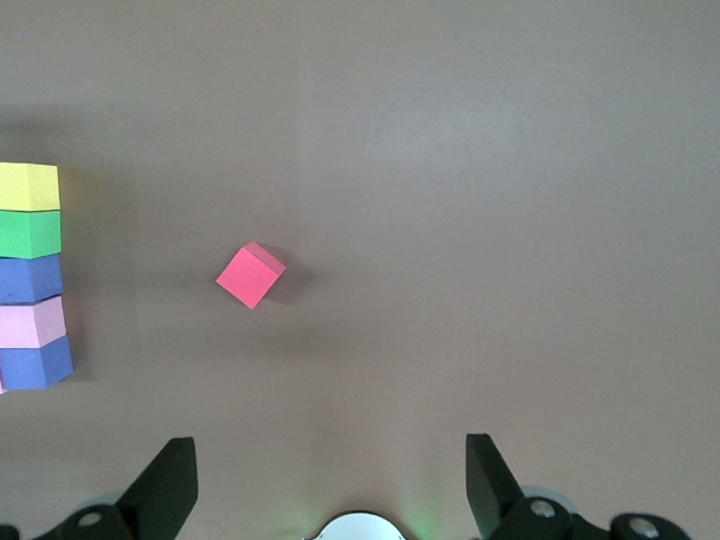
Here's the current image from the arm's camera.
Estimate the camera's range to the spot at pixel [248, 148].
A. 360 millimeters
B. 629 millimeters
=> B. 629 millimeters
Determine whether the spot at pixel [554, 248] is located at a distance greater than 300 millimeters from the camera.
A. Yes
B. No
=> A. Yes
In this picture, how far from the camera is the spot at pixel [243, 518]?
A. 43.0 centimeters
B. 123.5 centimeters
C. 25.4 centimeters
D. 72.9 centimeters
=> D. 72.9 centimeters
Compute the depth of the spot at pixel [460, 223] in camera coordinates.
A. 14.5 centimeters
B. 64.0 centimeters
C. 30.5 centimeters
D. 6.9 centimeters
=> B. 64.0 centimeters
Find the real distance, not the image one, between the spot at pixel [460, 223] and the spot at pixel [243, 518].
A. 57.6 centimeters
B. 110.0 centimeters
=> A. 57.6 centimeters
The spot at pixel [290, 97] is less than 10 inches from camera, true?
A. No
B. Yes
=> A. No
